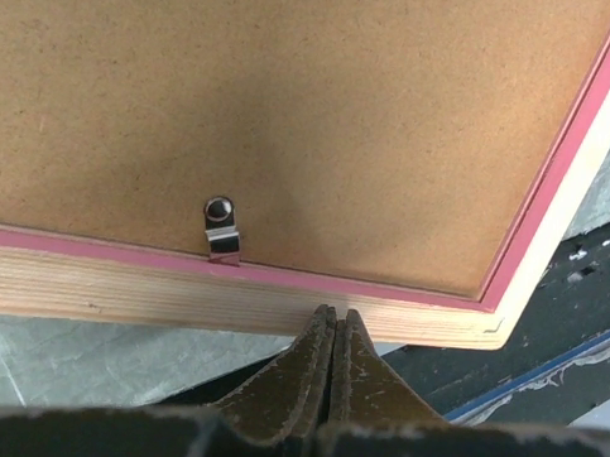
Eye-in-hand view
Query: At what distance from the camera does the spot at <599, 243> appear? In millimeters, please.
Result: Somewhere near 230mm.
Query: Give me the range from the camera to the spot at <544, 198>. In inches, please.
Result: Depth: 6.9in.
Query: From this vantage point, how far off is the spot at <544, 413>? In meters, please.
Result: That's 0.264m.
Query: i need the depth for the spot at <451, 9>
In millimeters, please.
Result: About 139mm from the camera.
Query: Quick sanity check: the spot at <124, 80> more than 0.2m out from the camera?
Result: No
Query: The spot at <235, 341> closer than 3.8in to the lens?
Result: No
